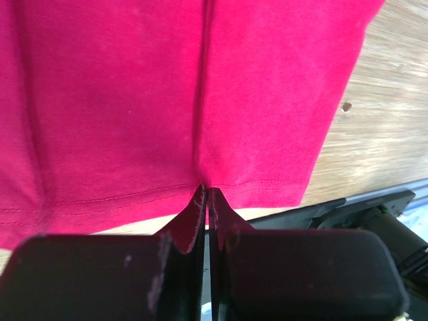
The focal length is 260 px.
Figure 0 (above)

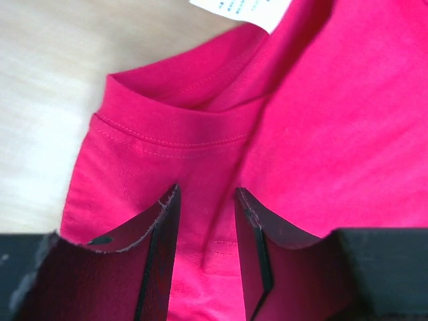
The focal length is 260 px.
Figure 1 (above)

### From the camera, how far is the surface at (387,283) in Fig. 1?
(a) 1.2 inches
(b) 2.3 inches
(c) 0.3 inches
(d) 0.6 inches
a

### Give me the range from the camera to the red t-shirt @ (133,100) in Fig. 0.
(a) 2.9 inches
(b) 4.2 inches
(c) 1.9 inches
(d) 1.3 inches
b

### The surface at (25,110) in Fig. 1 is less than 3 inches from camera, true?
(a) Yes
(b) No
b

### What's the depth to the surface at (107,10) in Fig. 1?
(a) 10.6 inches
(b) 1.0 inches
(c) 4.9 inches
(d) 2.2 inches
c

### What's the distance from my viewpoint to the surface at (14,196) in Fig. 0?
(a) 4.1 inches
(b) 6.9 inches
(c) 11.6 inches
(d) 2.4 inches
a

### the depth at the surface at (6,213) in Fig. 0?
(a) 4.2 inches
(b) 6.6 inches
a

